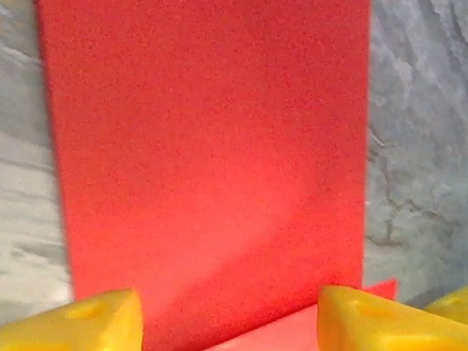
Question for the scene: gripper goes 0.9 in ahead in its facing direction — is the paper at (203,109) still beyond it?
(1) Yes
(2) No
1
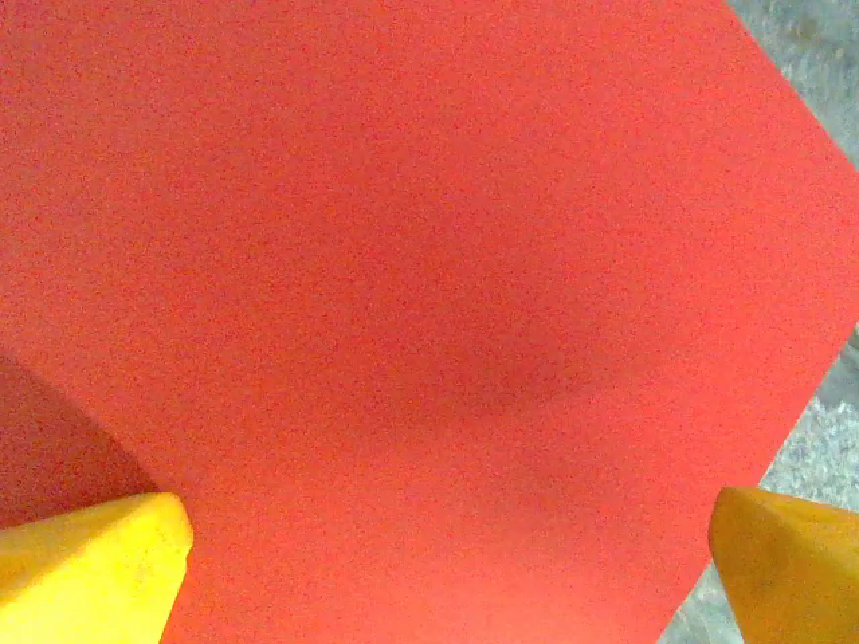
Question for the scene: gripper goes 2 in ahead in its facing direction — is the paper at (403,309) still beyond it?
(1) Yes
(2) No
2
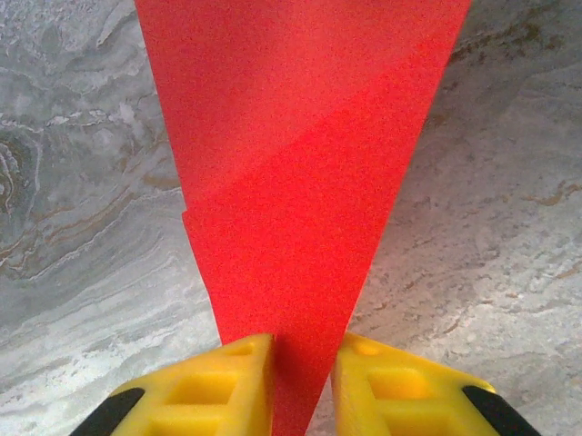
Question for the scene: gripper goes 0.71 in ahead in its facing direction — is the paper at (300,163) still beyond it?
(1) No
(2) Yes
2
